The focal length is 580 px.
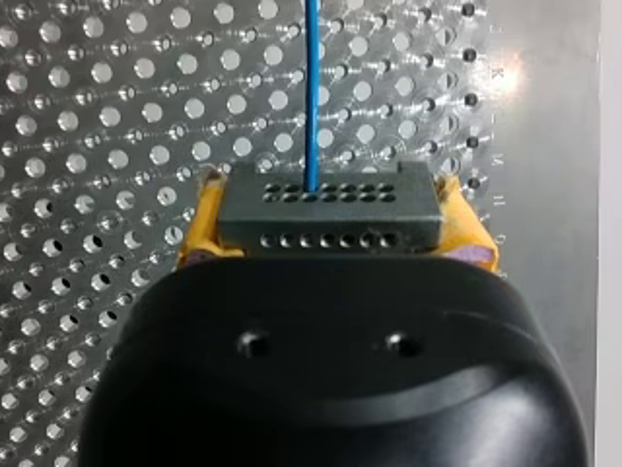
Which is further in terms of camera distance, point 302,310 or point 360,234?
point 360,234

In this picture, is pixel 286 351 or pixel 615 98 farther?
pixel 615 98

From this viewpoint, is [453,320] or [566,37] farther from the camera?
[566,37]

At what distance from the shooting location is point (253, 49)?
10.75 inches

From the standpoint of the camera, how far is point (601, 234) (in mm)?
305

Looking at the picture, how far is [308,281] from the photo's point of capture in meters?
0.087

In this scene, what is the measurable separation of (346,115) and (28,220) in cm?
16.5

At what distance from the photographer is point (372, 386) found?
72 mm

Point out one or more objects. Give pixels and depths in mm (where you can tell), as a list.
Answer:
- connector (333, 207): 120 mm
- cable (313, 88)

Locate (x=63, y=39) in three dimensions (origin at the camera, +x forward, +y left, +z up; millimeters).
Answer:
(271, 114, 89)

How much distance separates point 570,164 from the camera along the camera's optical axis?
0.288 meters

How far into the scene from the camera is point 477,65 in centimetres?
27.6

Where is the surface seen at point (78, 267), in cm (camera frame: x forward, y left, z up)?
(29.7, 11.8, -1.7)

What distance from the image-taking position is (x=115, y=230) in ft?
0.953

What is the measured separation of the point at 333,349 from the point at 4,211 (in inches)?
10.38

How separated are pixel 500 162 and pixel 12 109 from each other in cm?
23.6

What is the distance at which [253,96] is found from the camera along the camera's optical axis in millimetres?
278

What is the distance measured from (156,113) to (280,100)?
60 millimetres
